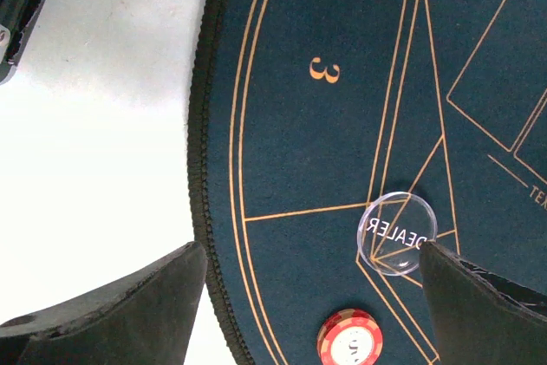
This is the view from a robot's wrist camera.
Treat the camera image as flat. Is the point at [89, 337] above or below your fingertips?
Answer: below
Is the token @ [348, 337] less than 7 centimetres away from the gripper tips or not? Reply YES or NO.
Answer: NO
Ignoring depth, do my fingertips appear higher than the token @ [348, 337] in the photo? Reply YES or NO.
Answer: YES
